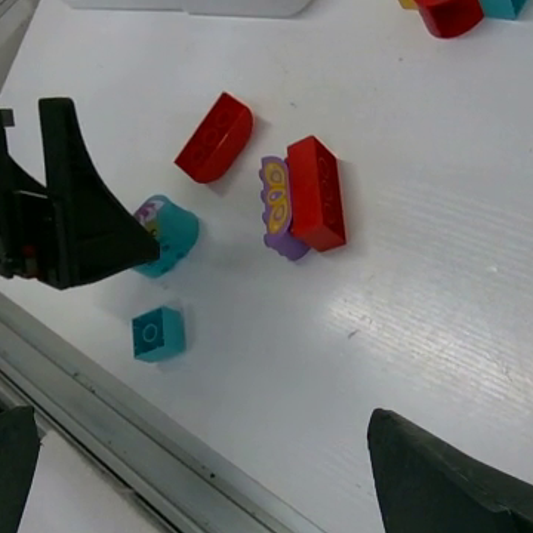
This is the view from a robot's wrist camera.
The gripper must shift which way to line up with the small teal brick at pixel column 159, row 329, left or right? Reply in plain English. Left for the small teal brick at pixel column 159, row 329.
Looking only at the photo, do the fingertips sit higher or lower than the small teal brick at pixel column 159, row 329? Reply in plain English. The fingertips are lower in the photo.
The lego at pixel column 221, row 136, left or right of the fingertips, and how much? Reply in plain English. That's 0.1 in right.
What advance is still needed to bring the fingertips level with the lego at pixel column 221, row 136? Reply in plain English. 12.0 in forward.
